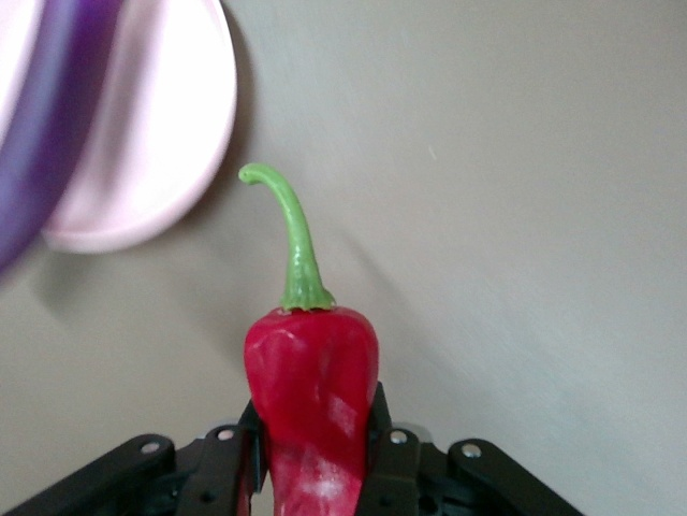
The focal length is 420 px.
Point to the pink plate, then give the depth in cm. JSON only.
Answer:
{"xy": [162, 140], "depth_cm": 26.2}

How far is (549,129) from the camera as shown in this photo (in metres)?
0.26

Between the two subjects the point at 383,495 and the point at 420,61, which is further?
the point at 420,61

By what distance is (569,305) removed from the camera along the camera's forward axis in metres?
0.28

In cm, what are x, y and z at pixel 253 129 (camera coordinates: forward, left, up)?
(26.6, 6.0, 8.5)

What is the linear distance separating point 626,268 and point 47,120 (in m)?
0.36

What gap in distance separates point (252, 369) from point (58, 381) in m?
0.25

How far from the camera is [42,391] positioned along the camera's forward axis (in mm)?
296

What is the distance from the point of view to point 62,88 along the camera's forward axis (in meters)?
0.22

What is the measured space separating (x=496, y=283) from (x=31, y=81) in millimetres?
290

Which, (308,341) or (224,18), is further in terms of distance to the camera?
(224,18)

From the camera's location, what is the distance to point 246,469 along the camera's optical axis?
0.11m

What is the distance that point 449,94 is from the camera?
0.26 meters

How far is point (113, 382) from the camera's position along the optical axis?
294mm

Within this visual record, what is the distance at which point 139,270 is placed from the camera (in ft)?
0.92

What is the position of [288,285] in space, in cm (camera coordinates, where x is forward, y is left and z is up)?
(14.2, 2.0, -0.8)

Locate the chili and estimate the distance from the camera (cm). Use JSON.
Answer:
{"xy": [311, 393], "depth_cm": 12.1}

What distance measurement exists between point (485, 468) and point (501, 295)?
0.631 ft

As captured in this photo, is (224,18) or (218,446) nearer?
(218,446)
